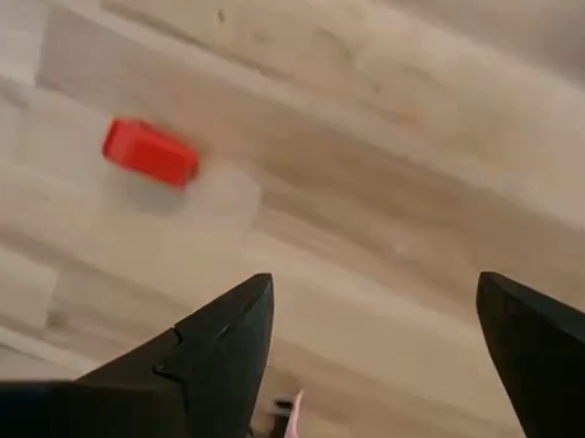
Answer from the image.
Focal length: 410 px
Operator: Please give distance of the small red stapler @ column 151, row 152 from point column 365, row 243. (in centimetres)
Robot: They're about 10.7 centimetres apart.
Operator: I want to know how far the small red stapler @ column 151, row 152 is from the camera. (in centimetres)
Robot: It's about 19.0 centimetres away.
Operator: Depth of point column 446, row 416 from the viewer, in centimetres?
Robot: Roughly 21.6 centimetres from the viewpoint.
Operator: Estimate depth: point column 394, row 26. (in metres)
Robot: Estimated at 0.177 metres.
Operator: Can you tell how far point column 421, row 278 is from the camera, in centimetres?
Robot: 20.1 centimetres or so.
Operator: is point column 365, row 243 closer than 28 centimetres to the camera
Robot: yep
